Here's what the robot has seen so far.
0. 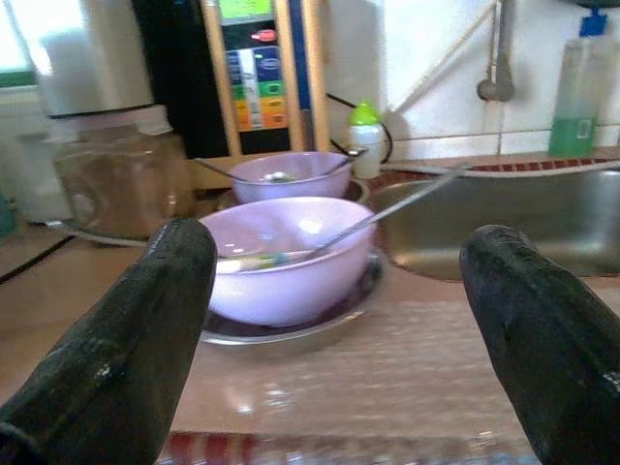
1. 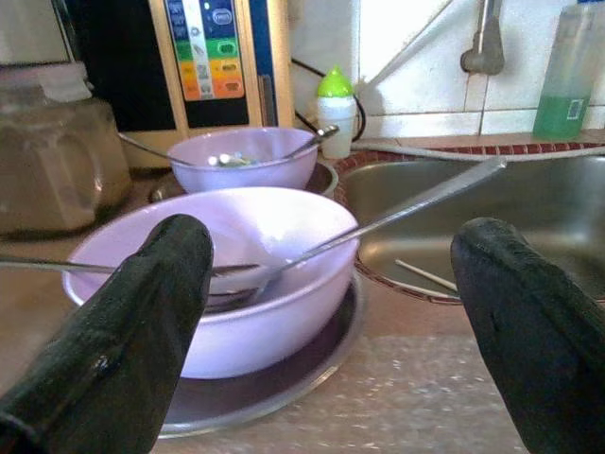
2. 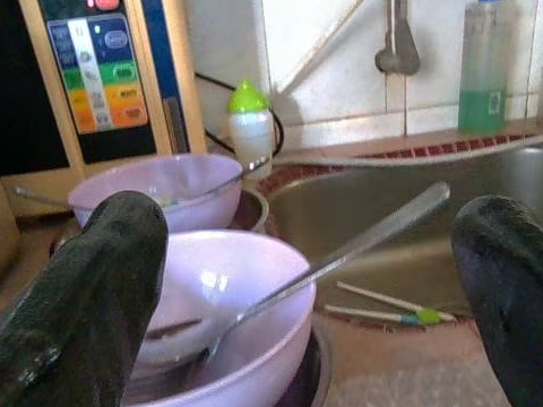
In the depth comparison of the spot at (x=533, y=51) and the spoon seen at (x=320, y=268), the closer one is the spoon seen at (x=320, y=268).
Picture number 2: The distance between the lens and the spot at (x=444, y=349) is twenty-six centimetres.
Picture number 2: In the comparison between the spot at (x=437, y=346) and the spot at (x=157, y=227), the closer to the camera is the spot at (x=157, y=227).
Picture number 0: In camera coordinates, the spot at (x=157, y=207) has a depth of forty-four centimetres.
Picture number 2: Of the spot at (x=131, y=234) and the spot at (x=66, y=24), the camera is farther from the spot at (x=66, y=24).
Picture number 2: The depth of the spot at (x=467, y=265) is nine centimetres.
